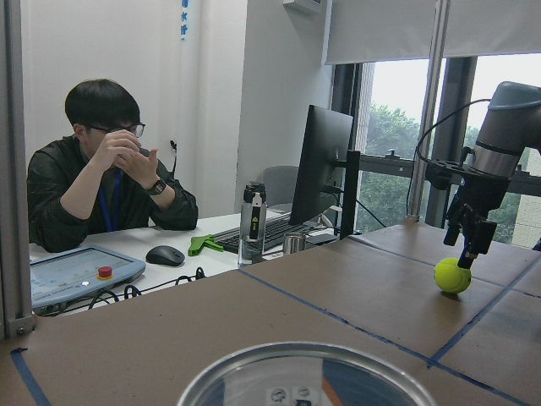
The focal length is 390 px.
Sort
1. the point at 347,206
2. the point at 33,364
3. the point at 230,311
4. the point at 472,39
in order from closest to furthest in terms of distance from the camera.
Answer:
the point at 33,364, the point at 230,311, the point at 347,206, the point at 472,39

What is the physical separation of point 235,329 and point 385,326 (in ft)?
0.76

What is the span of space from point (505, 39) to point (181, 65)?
188.8cm

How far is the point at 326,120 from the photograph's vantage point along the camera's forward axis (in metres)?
1.11

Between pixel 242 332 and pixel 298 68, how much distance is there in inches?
95.65

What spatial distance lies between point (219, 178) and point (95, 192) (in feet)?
4.94

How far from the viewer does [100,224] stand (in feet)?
4.18

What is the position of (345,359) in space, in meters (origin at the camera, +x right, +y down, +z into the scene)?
(0.096, 0.200, 0.509)

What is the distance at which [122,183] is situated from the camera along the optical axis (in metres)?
1.29

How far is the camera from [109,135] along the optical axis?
105.9cm

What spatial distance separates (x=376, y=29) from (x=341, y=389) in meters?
2.62

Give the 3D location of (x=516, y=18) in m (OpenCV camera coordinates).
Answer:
(1.320, -1.004, 2.095)

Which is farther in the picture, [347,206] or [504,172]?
[347,206]

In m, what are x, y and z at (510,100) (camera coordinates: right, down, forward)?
(0.371, -0.162, 0.606)

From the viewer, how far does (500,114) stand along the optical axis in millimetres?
616

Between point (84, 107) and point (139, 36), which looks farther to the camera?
point (139, 36)

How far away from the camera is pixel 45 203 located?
108.6cm

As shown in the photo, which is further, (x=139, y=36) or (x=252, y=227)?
(x=139, y=36)

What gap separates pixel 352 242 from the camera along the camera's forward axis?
1.05 m

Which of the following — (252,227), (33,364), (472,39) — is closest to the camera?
(33,364)

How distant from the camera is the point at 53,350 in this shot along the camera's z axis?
477mm

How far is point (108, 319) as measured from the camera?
562 mm

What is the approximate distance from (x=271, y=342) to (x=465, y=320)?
1.118ft
